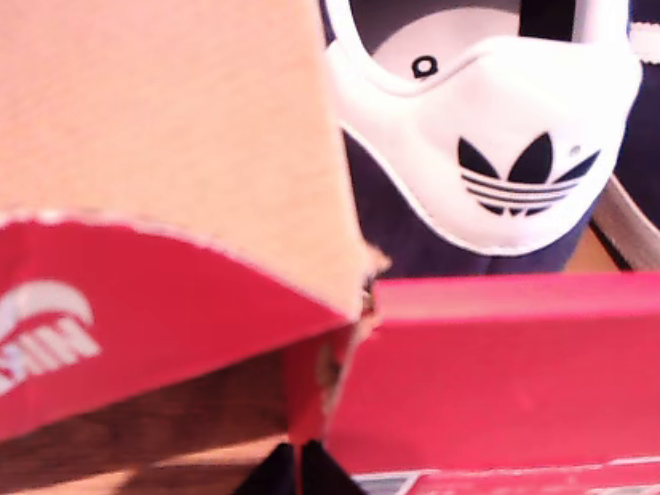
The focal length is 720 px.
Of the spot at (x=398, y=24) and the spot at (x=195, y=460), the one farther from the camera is the spot at (x=398, y=24).
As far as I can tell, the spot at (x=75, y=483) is 7.0 inches from the camera.
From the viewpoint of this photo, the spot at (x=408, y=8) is 8.5 inches away.
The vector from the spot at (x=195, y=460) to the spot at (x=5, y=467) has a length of 1.9 inches.
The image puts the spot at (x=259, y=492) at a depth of 4.1 inches.
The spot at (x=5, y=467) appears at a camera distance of 7.0 inches.
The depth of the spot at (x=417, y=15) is 8.5 inches.
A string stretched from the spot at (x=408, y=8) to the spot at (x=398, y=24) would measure 0.2 inches.
